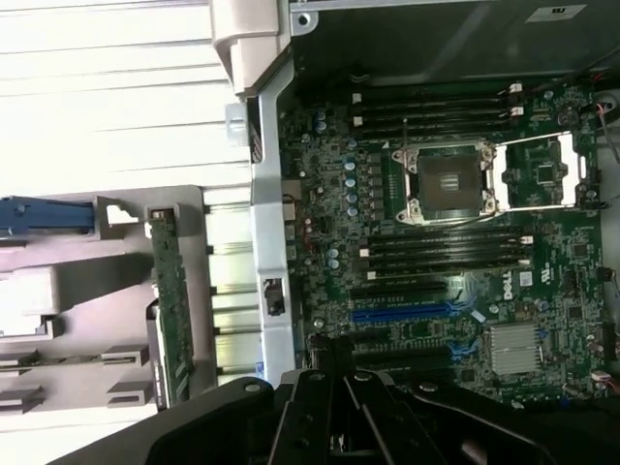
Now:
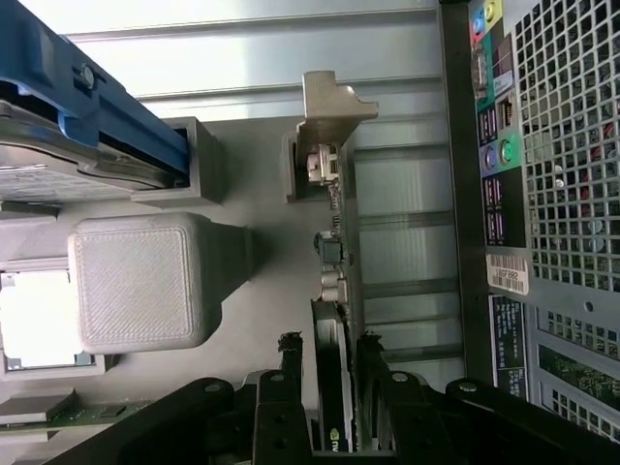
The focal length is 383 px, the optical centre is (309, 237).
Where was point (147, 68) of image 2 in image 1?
[80, 156]
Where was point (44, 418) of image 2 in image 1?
[16, 363]
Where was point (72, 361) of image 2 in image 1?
[33, 332]
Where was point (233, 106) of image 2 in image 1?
[132, 179]
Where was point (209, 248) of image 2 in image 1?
[66, 275]
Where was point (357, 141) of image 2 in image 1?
[206, 200]
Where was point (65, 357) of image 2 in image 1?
[30, 329]
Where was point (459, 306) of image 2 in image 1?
hidden
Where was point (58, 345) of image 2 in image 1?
[26, 322]
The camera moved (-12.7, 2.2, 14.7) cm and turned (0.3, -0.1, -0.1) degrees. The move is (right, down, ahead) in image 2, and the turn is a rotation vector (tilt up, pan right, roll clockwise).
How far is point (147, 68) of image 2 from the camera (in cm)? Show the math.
In image 1: (80, 156)
Lens distortion: small
Corrected for the turn = (80, 156) rotated by (-0.3, 0.1, 0.1) degrees = (81, 158)
Parallax in y = 158 - 68 = 90 px
Pixels from centre = 158 - 237 = -79 px
Depth = (focal length * move down - pixels from centre * move ahead) / parallax = (383 * 2.2 - (-79) * 14.7) / 90 = (842.6 - (-1161.3)) / 90 = 2003.9 / 90 = 22.3 cm
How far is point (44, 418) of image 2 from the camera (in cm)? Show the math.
In image 1: (16, 363)
Lens distortion: small
Corrected for the turn = (16, 363) rotated by (-0.3, 0.1, 0.1) degrees = (16, 365)
Parallax in y = 365 - 418 = -53 px
Pixels from centre = 365 - 237 = 128 px
Depth = (focal length * move down - pixels from centre * move ahead) / parallax = (383 * 2.2 - 128 * 14.7) / (-53) = (842.6 - 1881.6) / (-53) = -1039 / (-53) = 19.6 cm
